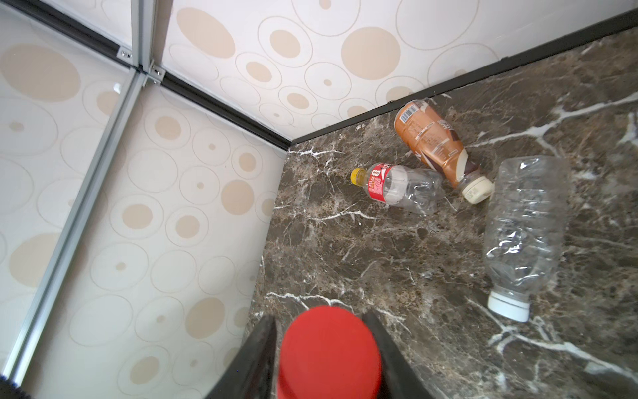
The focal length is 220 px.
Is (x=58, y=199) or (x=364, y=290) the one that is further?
(x=58, y=199)

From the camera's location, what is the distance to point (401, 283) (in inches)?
13.38

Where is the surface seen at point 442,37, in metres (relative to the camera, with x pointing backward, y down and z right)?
(-0.338, -0.228, 0.188)

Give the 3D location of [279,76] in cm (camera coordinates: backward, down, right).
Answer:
(-50.1, -25.4, -8.9)

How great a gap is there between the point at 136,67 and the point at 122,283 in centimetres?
47.4

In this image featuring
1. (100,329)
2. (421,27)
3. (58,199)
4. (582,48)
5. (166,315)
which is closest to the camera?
(582,48)

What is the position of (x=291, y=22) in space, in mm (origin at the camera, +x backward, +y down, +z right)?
(-373, -275, -46)

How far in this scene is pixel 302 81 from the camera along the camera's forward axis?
0.499 metres

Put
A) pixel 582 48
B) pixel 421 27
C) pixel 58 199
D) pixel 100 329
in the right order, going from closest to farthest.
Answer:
1. pixel 582 48
2. pixel 421 27
3. pixel 58 199
4. pixel 100 329

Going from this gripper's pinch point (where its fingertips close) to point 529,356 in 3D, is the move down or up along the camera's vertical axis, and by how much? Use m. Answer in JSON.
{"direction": "down", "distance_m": 0.099}

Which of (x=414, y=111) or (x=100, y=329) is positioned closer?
(x=414, y=111)

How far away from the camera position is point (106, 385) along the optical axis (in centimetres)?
50.2

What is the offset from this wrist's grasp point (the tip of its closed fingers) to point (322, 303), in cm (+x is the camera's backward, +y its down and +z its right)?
(-35.4, 14.9, 0.9)

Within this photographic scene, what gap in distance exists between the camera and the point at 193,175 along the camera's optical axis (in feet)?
2.051

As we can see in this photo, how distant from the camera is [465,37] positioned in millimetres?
330

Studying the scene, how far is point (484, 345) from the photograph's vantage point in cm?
25.1

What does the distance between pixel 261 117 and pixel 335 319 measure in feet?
2.290

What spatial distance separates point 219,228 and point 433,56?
64.7cm

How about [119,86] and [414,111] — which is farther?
[119,86]

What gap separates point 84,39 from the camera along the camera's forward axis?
1.531 ft

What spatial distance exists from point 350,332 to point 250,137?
2.439ft

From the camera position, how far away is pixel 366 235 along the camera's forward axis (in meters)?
0.414

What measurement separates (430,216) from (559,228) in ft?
0.453

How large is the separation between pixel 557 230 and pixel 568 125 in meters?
0.123

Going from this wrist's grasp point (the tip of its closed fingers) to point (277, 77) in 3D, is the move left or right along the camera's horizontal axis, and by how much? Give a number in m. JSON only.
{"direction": "left", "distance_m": 0.093}

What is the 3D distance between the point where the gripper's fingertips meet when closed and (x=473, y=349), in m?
0.267

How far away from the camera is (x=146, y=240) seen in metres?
0.554
